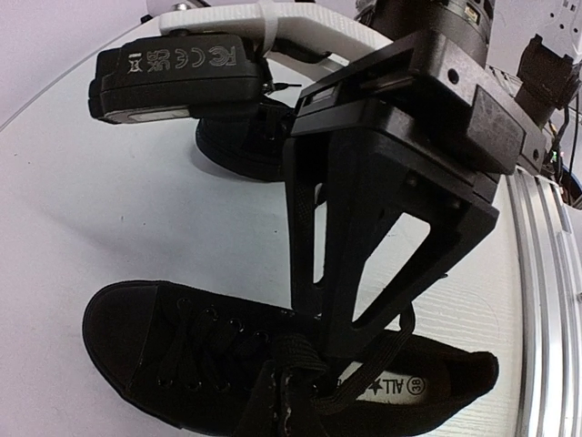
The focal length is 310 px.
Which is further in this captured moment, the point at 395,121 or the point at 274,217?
the point at 274,217

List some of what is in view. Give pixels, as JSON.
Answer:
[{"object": "lace", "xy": [293, 351]}]

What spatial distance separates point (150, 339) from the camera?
0.156m

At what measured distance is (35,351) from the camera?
0.172m

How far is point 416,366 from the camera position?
17.0cm

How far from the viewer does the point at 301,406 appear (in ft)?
0.214

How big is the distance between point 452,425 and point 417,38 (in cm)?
23.5

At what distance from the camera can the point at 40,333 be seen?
0.181 m

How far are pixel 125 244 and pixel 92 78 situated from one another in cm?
34.4

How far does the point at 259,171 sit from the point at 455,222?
200 millimetres

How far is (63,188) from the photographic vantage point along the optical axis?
268mm

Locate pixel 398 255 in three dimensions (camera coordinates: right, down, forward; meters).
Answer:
(0.097, 0.036, 0.246)

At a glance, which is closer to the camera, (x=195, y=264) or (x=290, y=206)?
(x=290, y=206)

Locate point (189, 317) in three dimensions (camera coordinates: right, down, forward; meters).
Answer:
(-0.052, 0.058, 0.161)

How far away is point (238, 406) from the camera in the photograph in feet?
0.465

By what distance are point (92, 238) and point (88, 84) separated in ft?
1.001

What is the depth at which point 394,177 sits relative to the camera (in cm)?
7.7

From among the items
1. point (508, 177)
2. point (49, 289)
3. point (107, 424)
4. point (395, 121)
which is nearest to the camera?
point (395, 121)
